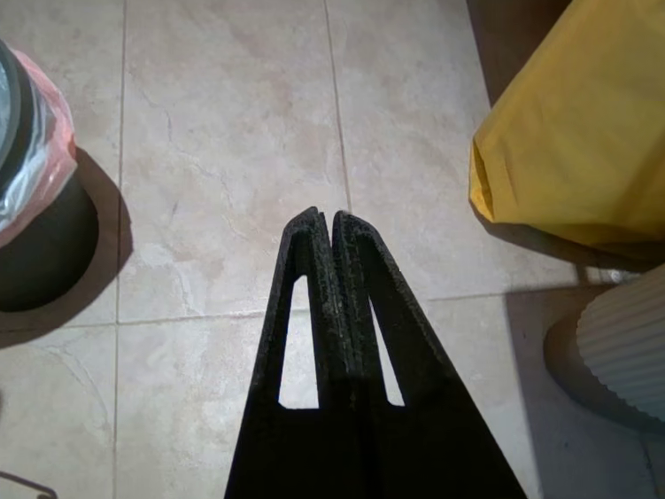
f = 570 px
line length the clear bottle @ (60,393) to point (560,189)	can't see any clear bottle
the yellow bag or point (202,68) nearer camera	the yellow bag
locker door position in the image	no locker door in view
